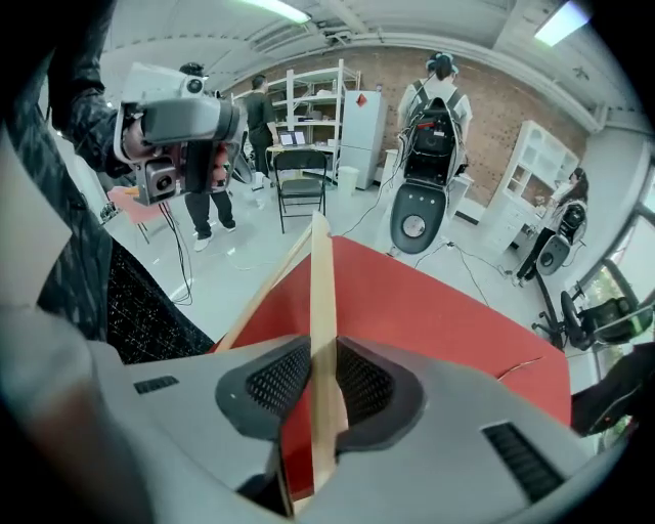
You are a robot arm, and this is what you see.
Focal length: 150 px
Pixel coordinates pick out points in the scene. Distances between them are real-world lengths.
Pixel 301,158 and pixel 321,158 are eighteen centimetres apart.
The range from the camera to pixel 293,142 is one hundred seventy-five centimetres.
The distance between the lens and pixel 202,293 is one hundred twelve centimetres.
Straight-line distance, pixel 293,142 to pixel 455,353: two hundred thirty-nine centimetres.
